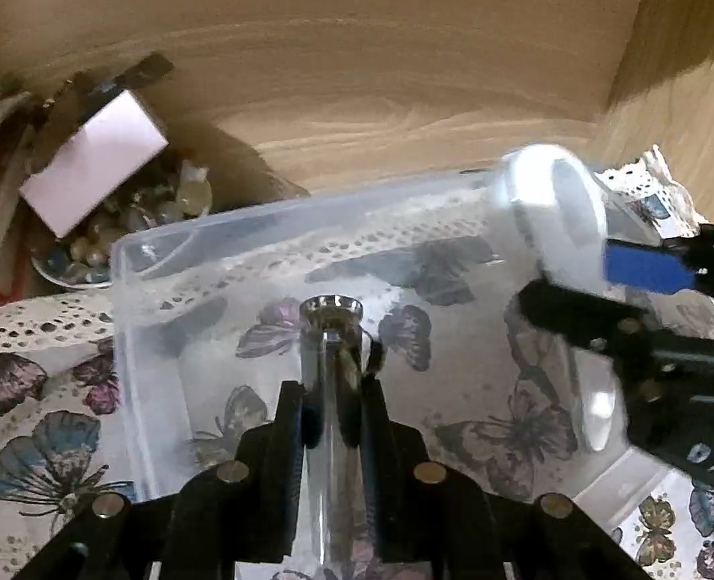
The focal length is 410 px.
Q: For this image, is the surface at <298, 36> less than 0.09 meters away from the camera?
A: no
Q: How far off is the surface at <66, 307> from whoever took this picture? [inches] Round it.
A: 6 inches
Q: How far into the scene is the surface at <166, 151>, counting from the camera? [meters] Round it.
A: 0.20 meters
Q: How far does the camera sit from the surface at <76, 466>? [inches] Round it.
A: 5 inches
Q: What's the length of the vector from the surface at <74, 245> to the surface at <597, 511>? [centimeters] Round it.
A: 29 centimeters
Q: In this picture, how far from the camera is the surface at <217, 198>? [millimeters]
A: 271 millimeters
